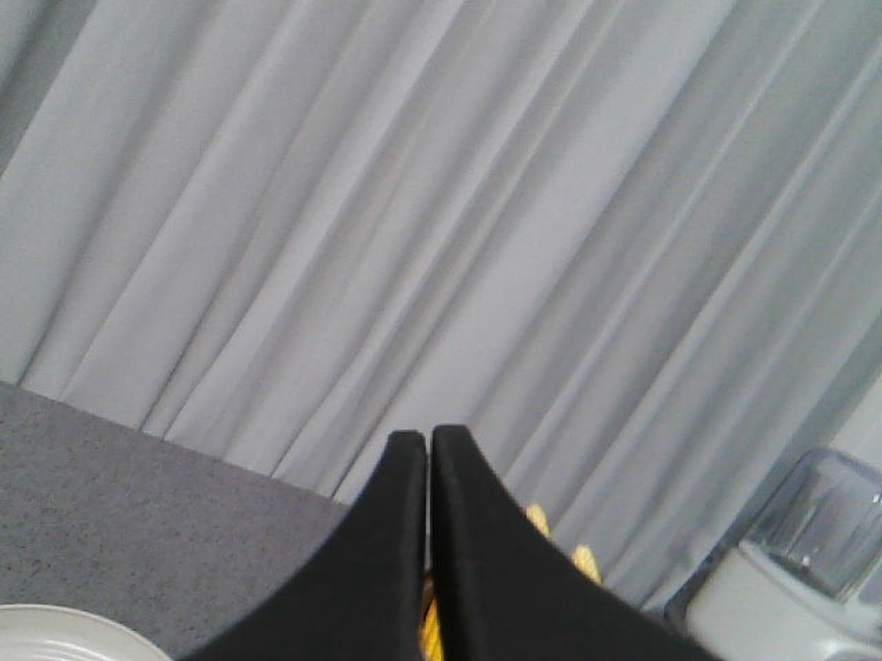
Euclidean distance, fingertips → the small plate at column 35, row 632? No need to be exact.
roughly 0.44 m
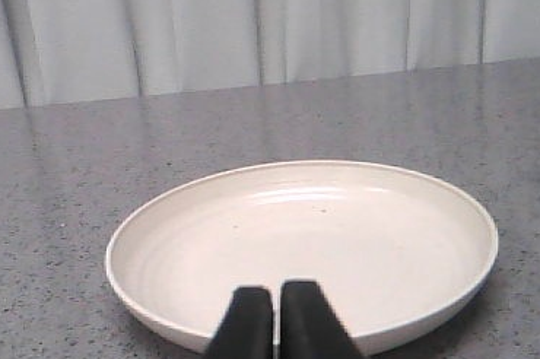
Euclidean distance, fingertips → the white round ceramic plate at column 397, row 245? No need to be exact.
roughly 0.28 m
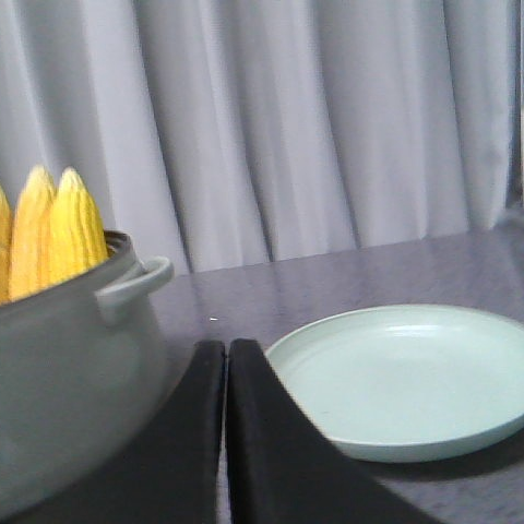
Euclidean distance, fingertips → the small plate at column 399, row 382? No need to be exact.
roughly 0.31 m
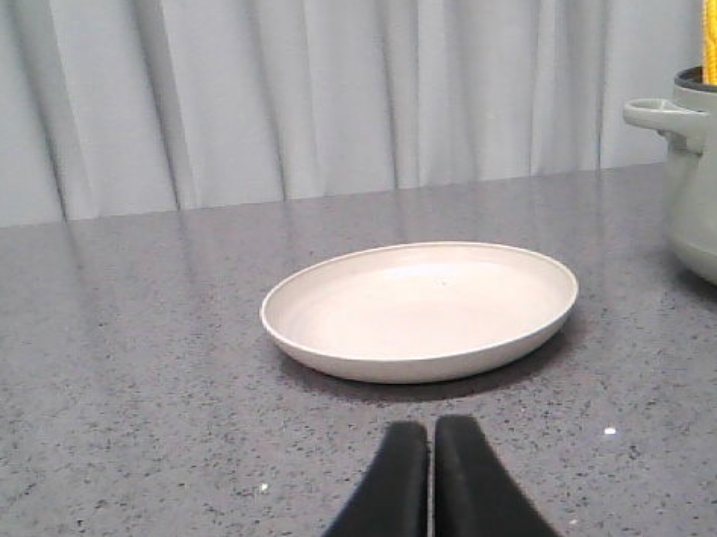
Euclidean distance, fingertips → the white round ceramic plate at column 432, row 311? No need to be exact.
roughly 0.37 m
